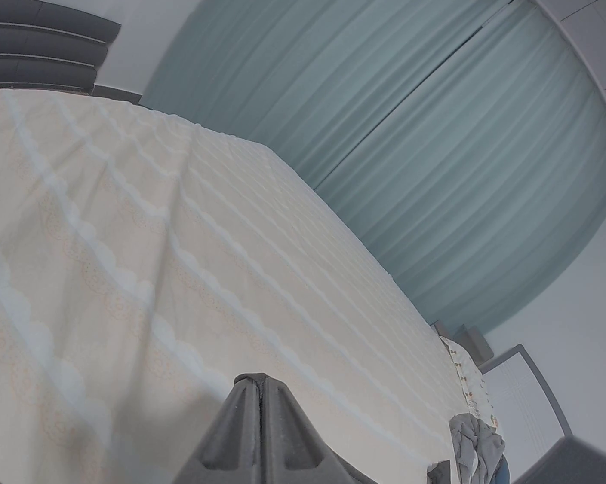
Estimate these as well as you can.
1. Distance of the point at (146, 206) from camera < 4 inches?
No
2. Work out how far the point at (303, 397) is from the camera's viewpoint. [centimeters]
18.6 centimeters, roughly.
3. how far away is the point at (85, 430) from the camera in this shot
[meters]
About 0.052 meters from the camera.
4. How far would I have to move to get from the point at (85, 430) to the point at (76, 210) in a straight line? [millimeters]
Approximately 169 millimeters.
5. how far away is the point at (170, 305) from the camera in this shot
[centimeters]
The point at (170, 305) sits about 14.9 centimeters away.
